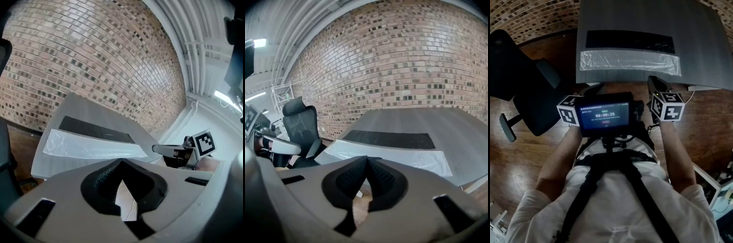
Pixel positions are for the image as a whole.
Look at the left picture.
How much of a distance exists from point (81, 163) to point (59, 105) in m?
0.34

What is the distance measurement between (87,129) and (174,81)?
5.365ft

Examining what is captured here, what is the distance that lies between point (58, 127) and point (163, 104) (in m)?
1.57

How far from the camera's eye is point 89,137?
0.930ft

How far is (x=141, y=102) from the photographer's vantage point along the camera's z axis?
3.316ft

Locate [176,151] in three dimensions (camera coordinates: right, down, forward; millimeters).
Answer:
(146, 82, 154)

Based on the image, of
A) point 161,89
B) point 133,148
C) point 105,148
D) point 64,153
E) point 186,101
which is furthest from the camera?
point 186,101

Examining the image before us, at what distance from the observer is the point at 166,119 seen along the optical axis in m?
1.69

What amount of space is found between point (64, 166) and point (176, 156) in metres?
0.29

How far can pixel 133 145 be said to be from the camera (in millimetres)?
431

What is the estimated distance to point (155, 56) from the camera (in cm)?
67.4

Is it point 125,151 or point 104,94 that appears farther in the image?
point 104,94

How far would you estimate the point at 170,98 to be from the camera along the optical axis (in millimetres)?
1292

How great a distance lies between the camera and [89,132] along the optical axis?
0.31m

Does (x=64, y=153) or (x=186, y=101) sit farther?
(x=186, y=101)

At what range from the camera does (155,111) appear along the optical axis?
1.29m

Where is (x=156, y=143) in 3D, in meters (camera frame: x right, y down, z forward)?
(0.405, 0.260, 0.763)
